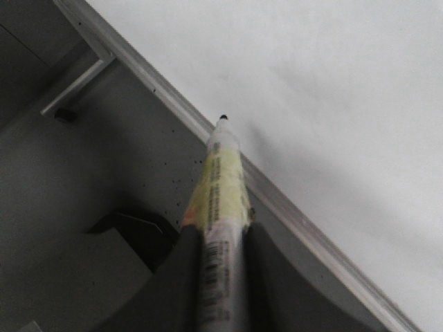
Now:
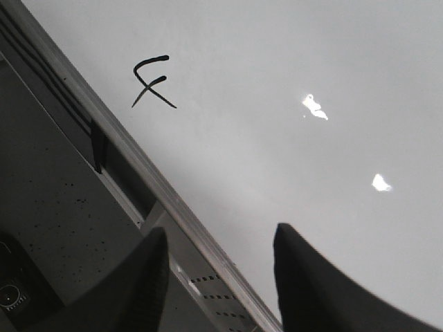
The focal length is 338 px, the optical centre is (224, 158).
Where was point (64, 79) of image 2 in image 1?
[154, 91]
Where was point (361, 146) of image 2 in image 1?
out of view
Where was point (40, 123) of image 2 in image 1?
[163, 108]
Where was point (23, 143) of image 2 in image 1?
[153, 130]
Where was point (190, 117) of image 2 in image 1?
[305, 116]
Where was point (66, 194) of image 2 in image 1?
[197, 172]
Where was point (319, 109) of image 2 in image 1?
out of view
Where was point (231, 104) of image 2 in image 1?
[366, 90]
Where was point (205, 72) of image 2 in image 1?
[318, 49]
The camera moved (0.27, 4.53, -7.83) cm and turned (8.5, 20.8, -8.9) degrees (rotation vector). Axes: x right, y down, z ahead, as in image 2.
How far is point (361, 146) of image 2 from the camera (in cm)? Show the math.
Same point in image 1: out of view, so can't triangulate
Depth ≈ 25.9 cm
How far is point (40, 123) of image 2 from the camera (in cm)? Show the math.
Same point in image 1: (163, 108)
Lens distortion: small
With the camera's turn undone = (163, 108) rotated by (-8.5, -20.8, 8.9) degrees = (29, 135)
Shift in y = 135 - 123 = 12 px
Pixels from centre = 135 - 158 = -23 px
Depth = (focal length * move down - pixels from centre * move ahead) / shift = (338 * 4.53 - (-23) * (-7.83)) / 12 = (1531.14 - 180.09) / 12 = 1351.05 / 12 = 112.6 cm
